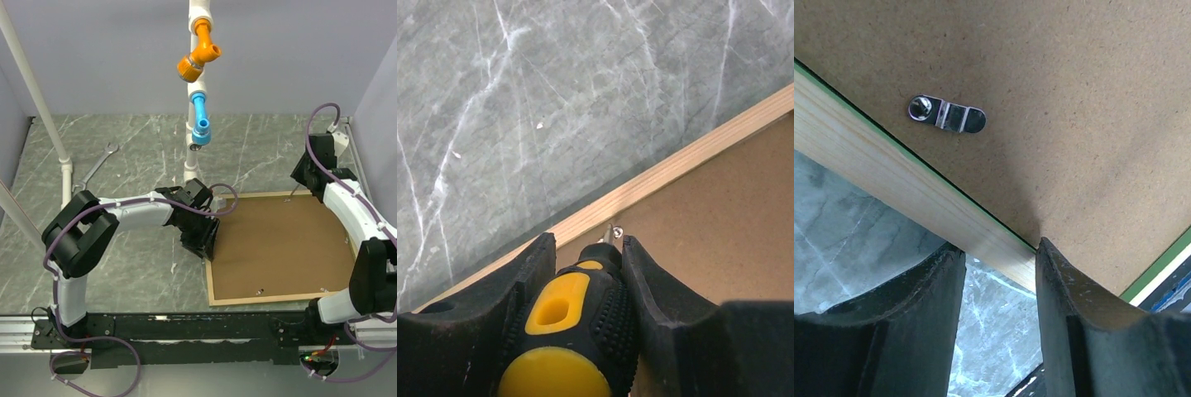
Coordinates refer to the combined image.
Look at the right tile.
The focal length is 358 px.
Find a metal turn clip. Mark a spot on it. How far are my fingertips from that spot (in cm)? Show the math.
Where the fingertips would meet: pixel (999, 243), depth ≈ 14.9 cm
Metal turn clip: pixel (948, 114), depth ≈ 10.8 cm
Ahead = object depth - fingertip depth = 10.8 - 14.9 = -4.1 cm
Right of the fingertips ≈ -1.4 cm
Down from the fingertips ≈ -4.3 cm
Distance = √(ahead² + right² + down²) = √((-4.1)² + (-1.4)² + (-4.3)²) = 6.1 cm
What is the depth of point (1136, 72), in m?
0.14
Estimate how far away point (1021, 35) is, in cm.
10.6
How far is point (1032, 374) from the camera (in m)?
0.26
